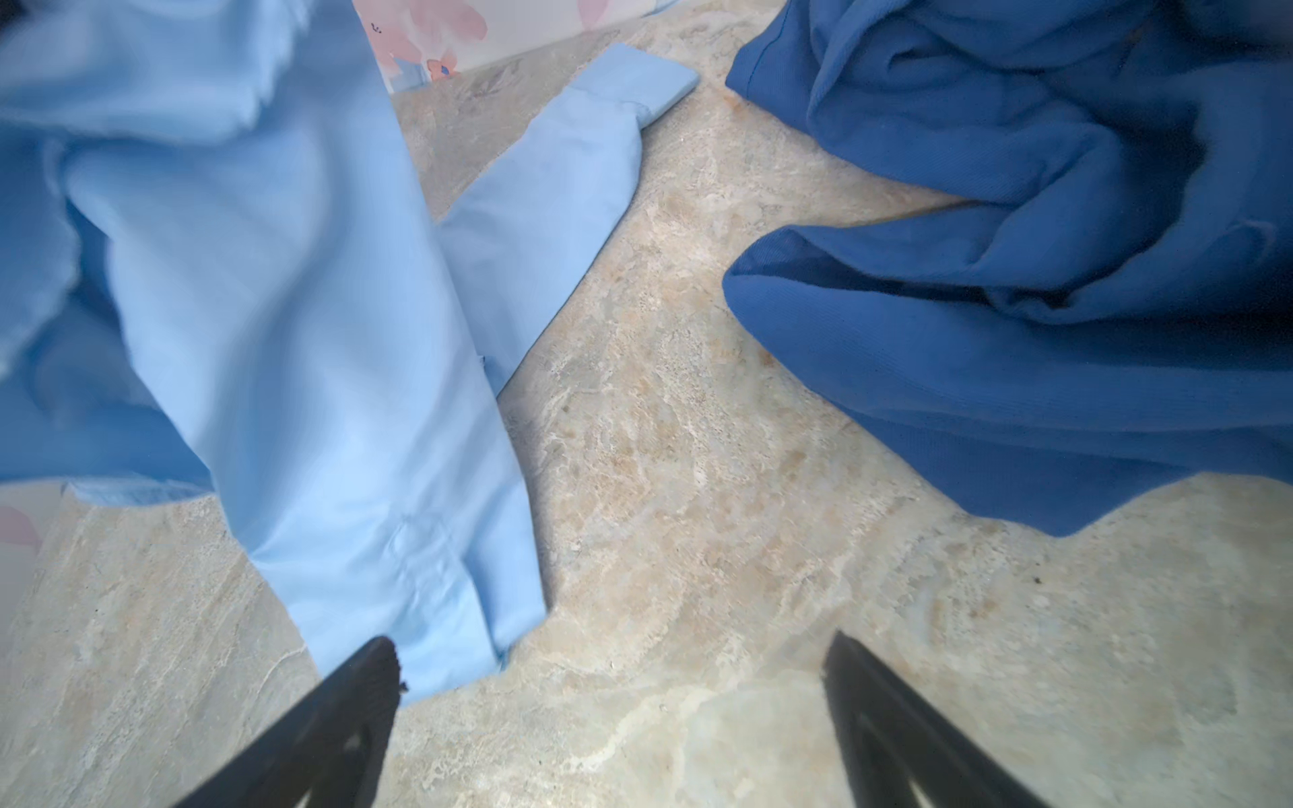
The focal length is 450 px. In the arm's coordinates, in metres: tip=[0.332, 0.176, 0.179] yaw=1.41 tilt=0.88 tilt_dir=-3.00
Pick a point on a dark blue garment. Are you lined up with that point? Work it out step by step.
Dark blue garment: pixel (1052, 334)
Spot straight below the gripper: (719, 612)
Error right in the image ≈ 0.154 m
Error up in the image ≈ 0.105 m
Image right, in the arm's axes = (cos(yaw), sin(yaw)) = (cos(1.41), sin(1.41)) = (0.160, 0.987)
Image up, in the arm's axes = (-sin(yaw), cos(yaw)) = (-0.987, 0.160)
Move = error right × image right + error up × image up = 0.154 × (0.160, 0.987) + 0.105 × (-0.987, 0.160) = (-0.079, 0.169) m
New position = tip + move = (0.332, 0.176) + (-0.079, 0.169) = (0.253, 0.345) m
Length of the move = √((-0.079)² + 0.169²) = 0.187 m
Lined up (within 0.02 m)? 0.187 ≥ 0.02, so no
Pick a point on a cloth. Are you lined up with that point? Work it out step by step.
Cloth: pixel (352, 422)
Spot straight below the gripper: (719, 612)
Error right in the image ≈ -0.167 m
Error up in the image ≈ 0.088 m
Image right, in the arm's axes = (cos(yaw), sin(yaw)) = (cos(1.41), sin(1.41)) = (0.160, 0.987)
Image up, in the arm's axes = (-sin(yaw), cos(yaw)) = (-0.987, 0.160)
Move = error right × image right + error up × image up = -0.167 × (0.160, 0.987) + 0.088 × (-0.987, 0.160) = (-0.114, -0.151) m
New position = tip + move = (0.332, 0.176) + (-0.114, -0.151) = (0.218, 0.025) m
Length of the move = √((-0.114)² + (-0.151)²) = 0.189 m
Lined up (within 0.02 m)? 0.189 ≥ 0.02, so no
